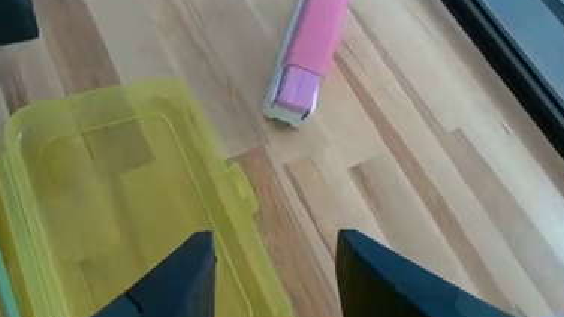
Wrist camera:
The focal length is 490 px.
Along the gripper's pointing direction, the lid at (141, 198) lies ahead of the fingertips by 22.9cm.
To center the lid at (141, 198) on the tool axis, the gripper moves 8.1cm to the left and 9.0cm down.
